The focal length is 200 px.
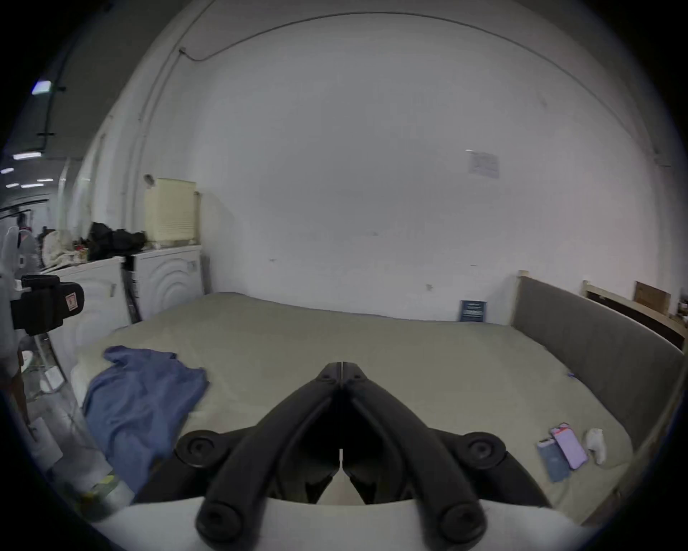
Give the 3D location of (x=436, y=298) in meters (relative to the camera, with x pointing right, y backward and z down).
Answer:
(0.538, -1.104, 0.134)

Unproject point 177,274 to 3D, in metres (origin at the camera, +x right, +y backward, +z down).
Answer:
(-1.041, -1.000, -0.010)

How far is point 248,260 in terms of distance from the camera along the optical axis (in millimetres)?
1355

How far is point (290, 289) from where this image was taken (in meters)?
1.30

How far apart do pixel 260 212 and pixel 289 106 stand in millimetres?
799

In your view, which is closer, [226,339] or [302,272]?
[226,339]

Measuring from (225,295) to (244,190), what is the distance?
0.76 metres

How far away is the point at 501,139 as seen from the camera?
832mm

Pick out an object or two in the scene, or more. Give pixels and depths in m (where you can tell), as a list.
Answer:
- bed [372,347]: 0.787 m
- grey headboard [581,343]
- crumpled blue shirt [141,403]

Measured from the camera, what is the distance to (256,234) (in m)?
1.30

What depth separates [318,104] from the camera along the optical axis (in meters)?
1.04

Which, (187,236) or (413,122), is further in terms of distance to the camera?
(187,236)

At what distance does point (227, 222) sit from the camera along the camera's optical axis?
1.35 metres

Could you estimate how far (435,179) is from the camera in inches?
39.19

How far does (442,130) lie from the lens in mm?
921

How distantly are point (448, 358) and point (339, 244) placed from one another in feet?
2.72

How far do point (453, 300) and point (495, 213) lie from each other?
0.58 meters
